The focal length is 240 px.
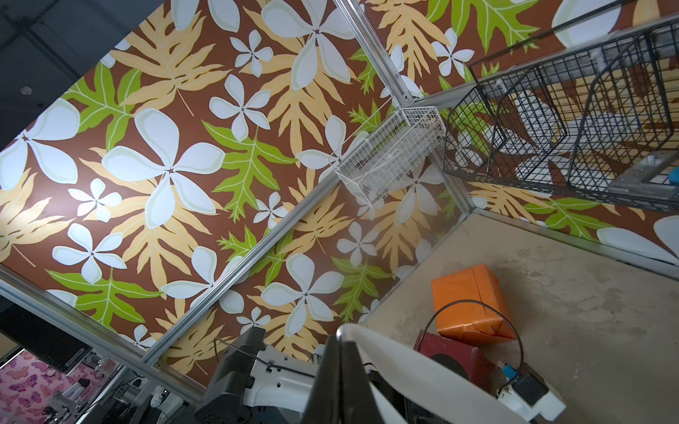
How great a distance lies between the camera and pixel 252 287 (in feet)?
2.38

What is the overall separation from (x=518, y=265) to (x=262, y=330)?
0.60 metres

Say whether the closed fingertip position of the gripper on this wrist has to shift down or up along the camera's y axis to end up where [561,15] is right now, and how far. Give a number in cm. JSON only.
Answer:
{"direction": "up", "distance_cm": 28.7}

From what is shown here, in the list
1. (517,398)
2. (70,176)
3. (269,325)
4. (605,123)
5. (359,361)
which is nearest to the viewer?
(359,361)

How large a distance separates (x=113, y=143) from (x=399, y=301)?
2.796ft

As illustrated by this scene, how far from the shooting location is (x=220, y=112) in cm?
60.1

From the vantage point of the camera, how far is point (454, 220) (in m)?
0.88

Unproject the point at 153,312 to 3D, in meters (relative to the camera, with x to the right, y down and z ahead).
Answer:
(-0.513, 0.263, 0.661)

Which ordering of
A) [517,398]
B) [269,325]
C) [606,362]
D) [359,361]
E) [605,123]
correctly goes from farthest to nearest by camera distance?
[269,325], [606,362], [605,123], [517,398], [359,361]

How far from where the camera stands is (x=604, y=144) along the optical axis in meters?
0.38

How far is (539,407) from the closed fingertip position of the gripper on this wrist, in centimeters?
36.4

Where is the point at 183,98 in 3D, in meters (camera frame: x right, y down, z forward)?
(-0.373, -0.255, 0.573)

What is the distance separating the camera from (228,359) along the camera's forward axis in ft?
1.15

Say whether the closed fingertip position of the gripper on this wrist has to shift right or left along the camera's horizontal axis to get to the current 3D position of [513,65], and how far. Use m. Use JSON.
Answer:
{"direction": "right", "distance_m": 0.293}

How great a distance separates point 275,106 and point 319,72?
0.15 m

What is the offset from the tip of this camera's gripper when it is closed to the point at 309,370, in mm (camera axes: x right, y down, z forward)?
(-43, 170, 258)

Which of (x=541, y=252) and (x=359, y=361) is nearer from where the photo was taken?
(x=359, y=361)

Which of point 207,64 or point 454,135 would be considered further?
point 454,135

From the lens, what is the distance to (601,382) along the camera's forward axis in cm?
37.1

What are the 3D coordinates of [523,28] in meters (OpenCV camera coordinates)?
(0.274, -0.252, 0.351)

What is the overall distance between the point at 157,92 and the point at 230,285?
1.599 feet

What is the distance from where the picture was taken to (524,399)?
0.30m

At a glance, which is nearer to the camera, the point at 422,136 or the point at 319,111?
the point at 422,136

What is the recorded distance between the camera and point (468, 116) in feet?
1.85

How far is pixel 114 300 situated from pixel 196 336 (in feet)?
0.74

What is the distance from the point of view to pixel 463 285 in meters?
0.55

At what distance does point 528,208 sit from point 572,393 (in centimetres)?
39.7
